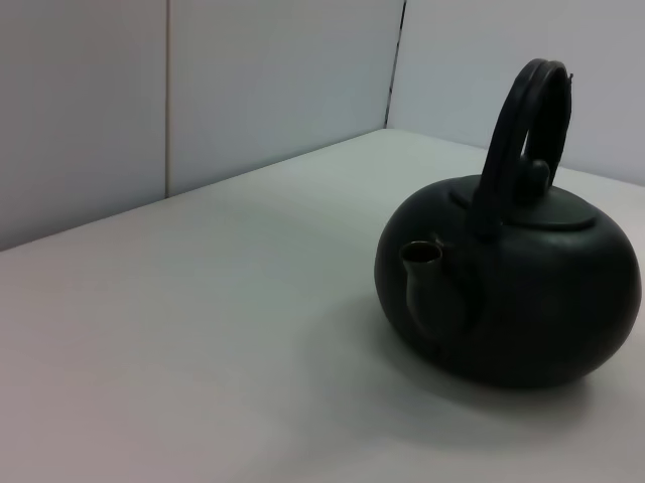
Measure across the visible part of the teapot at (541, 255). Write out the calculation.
Physical size ≈ 11.3 cm
Edge pixels: (455, 178), (628, 332)
Apparent size = √((628 - 455)² + (332 - 178)²) = 232 px
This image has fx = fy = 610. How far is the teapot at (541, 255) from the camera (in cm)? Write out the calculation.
Depth = focal length · physical size / apparent size = 610 · 11.3 / 232 = 29.7 cm
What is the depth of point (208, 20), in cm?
49.2
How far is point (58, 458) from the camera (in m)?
0.242
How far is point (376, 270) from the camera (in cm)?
32.9
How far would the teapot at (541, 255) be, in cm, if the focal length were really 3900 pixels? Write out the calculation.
Depth = focal length · physical size / apparent size = 3900 · 11.3 / 232 = 190.0 cm
